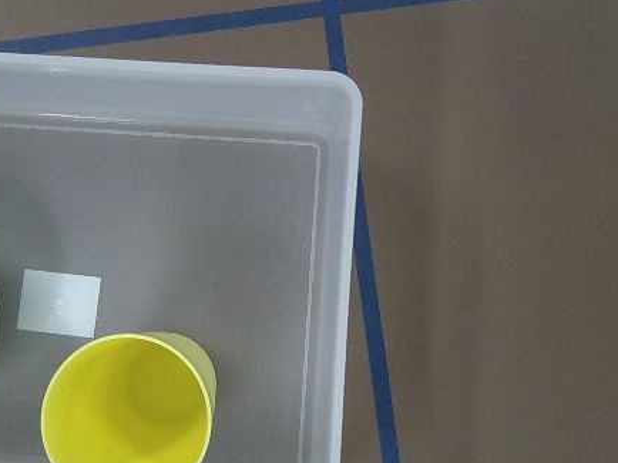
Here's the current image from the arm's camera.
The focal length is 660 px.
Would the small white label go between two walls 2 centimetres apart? No
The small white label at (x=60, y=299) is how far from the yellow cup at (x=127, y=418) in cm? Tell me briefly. It comes to 8.0 centimetres.
